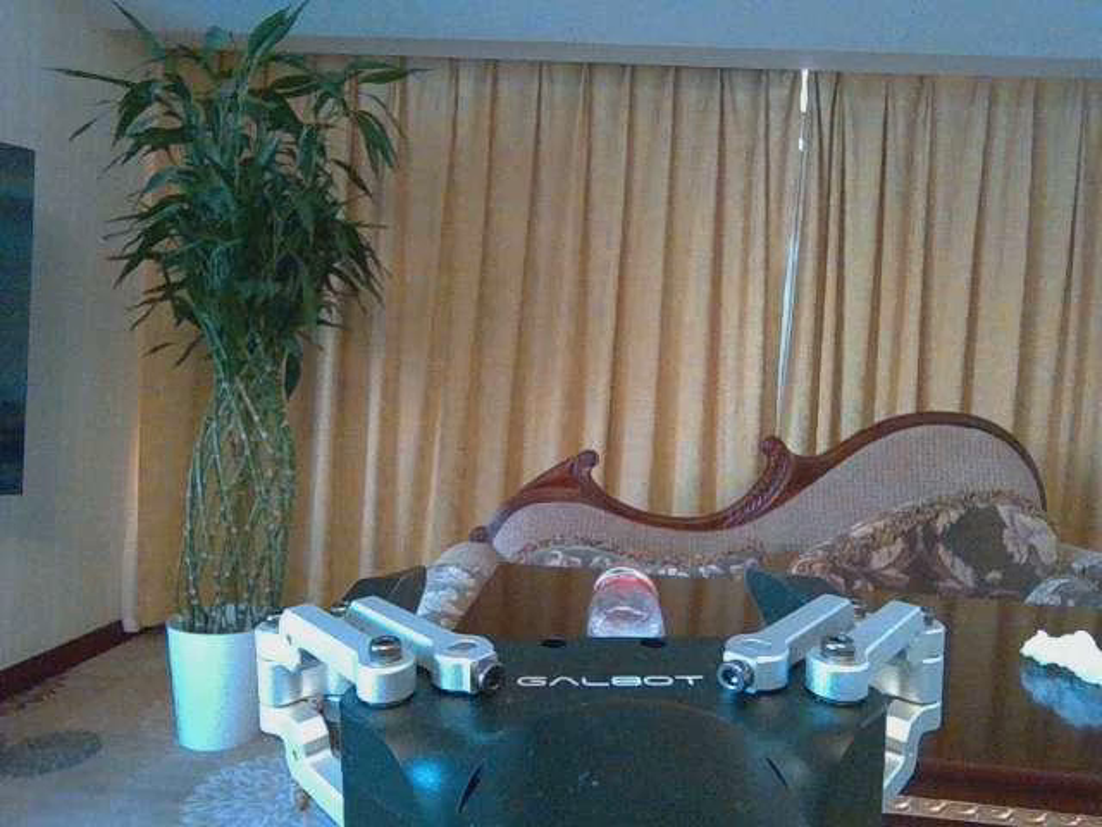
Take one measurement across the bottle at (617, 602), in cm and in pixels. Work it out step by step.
True size ≈ 5.9 cm
Edge pixels: (591, 602), (658, 602)
Apparent size = 658 - 591 = 67 px
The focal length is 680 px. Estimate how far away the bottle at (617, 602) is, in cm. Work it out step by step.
Distance = focal length × true size / apparent size = 680 × 5.9 / 67 = 59.9 cm
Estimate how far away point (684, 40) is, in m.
2.359
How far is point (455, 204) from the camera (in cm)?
261.1
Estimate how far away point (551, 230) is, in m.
2.596
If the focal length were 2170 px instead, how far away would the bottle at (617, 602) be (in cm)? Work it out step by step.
Distance = focal length × true size / apparent size = 2170 × 5.9 / 67 = 191.1 cm
